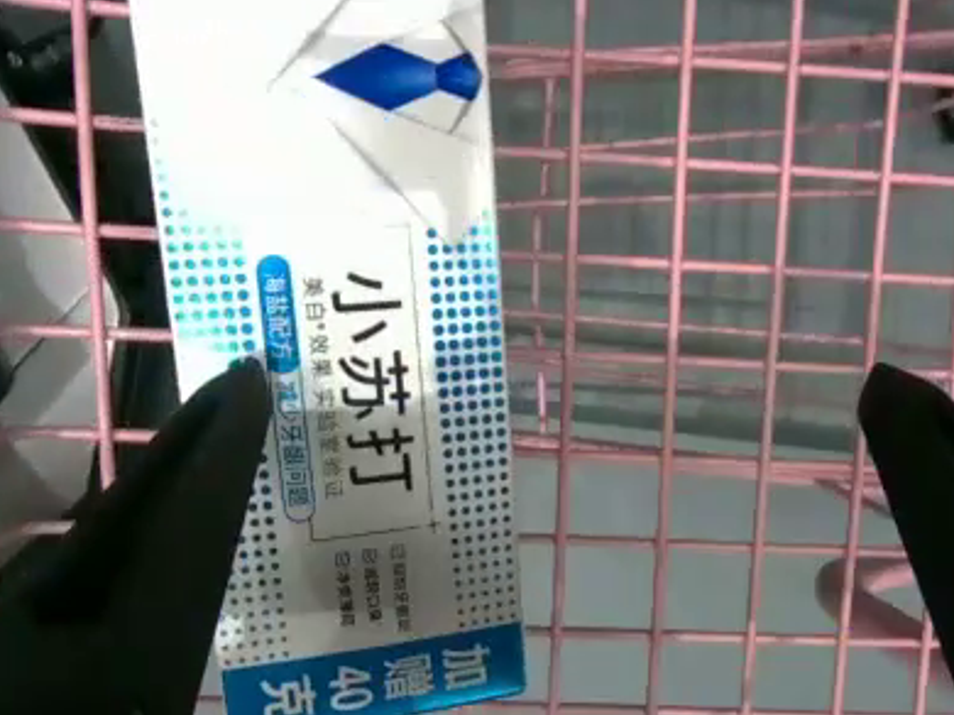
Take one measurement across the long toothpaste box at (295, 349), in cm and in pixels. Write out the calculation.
Real span ≈ 6.3 cm
Endpoints: (179, 364), (502, 324)
Span in the image = √((502 − 179)² + (364 − 324)²) = 325 px
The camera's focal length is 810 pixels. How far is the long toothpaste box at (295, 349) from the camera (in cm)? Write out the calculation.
Distance = focal length × real span ÷ span in the image = 810 × 6.3 ÷ 325 = 15.7 cm
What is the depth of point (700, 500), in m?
0.82
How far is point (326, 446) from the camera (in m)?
0.16
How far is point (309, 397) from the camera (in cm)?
15.7
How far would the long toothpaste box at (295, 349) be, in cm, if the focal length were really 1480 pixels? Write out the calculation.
Distance = focal length × real span ÷ span in the image = 1480 × 6.3 ÷ 325 = 28.7 cm
